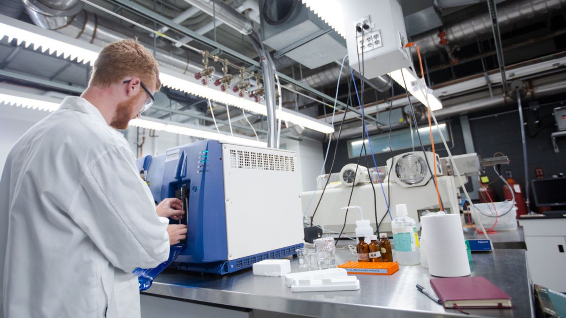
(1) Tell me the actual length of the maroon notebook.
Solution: about 19.3 centimetres
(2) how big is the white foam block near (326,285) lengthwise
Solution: about 19.8 centimetres
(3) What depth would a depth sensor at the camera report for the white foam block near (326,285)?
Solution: about 104.2 centimetres
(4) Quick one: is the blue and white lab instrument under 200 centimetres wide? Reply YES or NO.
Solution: YES
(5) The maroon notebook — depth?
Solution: about 85.5 centimetres
